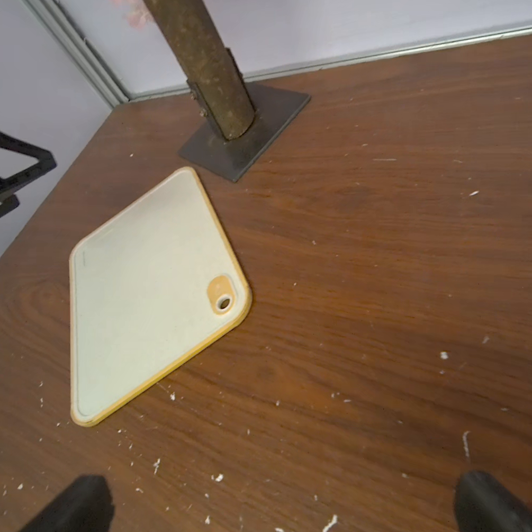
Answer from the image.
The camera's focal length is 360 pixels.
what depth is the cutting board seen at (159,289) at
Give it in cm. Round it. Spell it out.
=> Thirty-eight centimetres.
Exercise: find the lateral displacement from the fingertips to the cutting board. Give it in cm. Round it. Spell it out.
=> Twelve centimetres left.
